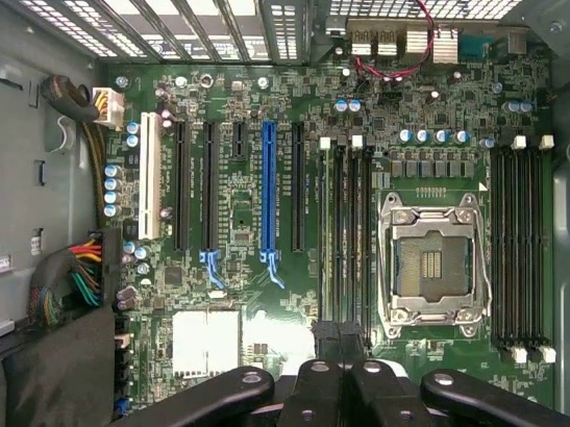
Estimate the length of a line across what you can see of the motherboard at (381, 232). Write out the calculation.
Real span ≈ 30.5 cm
Opposite edges: (124, 236), (550, 231)
Span in the image = √((550 − 124)² + (236 − 231)²) = 426 px
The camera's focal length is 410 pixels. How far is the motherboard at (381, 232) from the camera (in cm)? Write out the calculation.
Depth = focal length × real span ÷ span in the image = 410 × 30.5 ÷ 426 = 29.4 cm
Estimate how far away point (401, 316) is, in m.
0.29
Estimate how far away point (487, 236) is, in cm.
29.6
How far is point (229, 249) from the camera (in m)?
0.29
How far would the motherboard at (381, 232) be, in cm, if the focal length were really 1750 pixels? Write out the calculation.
Depth = focal length × real span ÷ span in the image = 1750 × 30.5 ÷ 426 = 125.3 cm
